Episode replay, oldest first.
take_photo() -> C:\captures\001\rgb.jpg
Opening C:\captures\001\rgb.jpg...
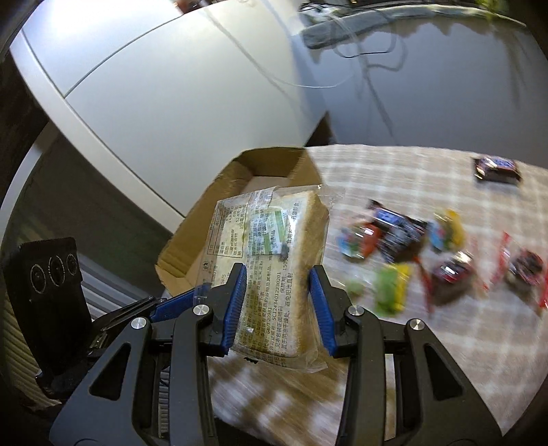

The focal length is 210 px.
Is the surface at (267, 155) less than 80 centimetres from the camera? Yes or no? Yes
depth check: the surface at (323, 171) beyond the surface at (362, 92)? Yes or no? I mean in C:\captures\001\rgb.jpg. No
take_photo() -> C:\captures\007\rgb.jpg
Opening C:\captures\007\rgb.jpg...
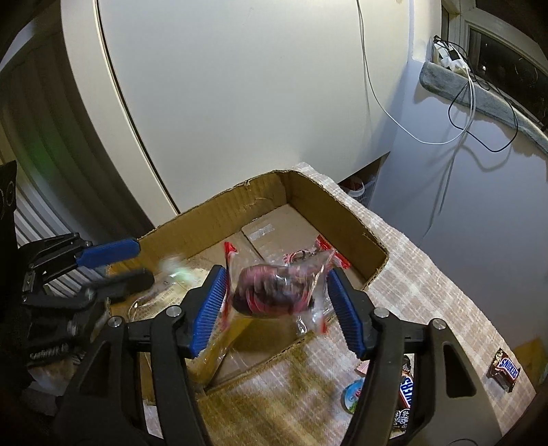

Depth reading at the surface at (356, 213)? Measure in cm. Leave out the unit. 28.3
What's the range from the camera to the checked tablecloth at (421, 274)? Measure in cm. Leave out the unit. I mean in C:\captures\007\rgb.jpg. 21.0
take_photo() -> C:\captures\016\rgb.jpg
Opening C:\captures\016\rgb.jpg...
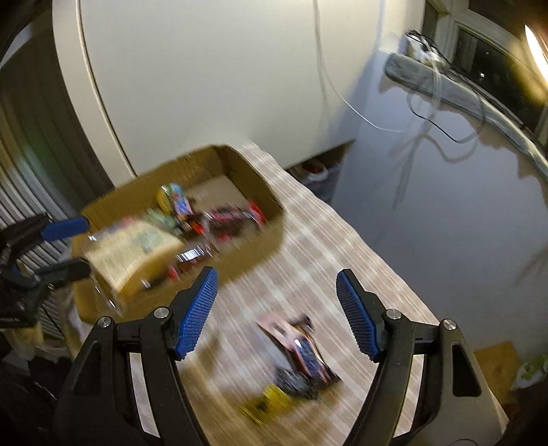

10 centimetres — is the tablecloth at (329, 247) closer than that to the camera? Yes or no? No
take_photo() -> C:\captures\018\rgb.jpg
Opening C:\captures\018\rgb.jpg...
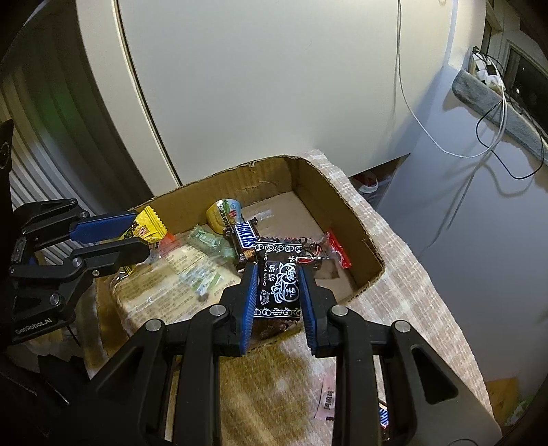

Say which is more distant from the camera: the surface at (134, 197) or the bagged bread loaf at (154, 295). surface at (134, 197)
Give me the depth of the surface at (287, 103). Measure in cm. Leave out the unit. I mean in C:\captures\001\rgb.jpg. 57.0
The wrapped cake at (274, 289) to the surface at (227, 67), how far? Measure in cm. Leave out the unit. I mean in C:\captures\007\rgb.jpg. 24.6
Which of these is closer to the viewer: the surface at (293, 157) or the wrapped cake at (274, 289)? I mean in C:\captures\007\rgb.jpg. wrapped cake at (274, 289)
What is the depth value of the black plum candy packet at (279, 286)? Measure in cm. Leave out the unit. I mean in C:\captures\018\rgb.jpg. 11.5
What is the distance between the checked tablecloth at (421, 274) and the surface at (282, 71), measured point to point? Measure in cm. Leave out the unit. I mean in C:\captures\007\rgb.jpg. 33.0
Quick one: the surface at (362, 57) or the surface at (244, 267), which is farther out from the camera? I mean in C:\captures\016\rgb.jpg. surface at (362, 57)
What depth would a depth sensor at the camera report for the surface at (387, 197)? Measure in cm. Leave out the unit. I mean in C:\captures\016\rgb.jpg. 64.8
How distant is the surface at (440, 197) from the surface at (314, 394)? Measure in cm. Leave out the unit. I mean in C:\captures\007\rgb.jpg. 63.9
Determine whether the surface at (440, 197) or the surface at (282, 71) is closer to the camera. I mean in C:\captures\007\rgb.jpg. surface at (282, 71)
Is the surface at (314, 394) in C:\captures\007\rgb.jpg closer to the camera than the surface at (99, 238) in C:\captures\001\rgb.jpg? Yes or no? Yes
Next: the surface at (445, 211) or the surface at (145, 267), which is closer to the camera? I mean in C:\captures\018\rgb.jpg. surface at (145, 267)
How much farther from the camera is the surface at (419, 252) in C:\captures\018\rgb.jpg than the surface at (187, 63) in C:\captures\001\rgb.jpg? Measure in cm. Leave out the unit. 32.0
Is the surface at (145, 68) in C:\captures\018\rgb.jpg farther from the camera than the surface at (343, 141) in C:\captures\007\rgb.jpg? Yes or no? No
